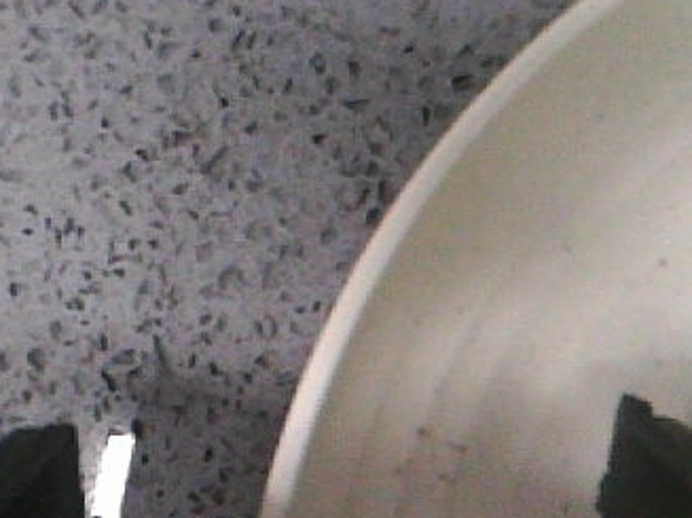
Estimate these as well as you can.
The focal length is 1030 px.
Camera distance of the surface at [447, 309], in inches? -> Roughly 5 in from the viewpoint.
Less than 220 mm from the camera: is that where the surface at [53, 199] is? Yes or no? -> Yes
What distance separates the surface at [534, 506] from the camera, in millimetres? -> Estimated at 136 mm.
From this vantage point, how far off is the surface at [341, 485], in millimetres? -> Roughly 120 mm from the viewpoint.
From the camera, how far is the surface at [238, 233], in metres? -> I'd estimate 0.14 m.
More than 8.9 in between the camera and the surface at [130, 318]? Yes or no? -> No
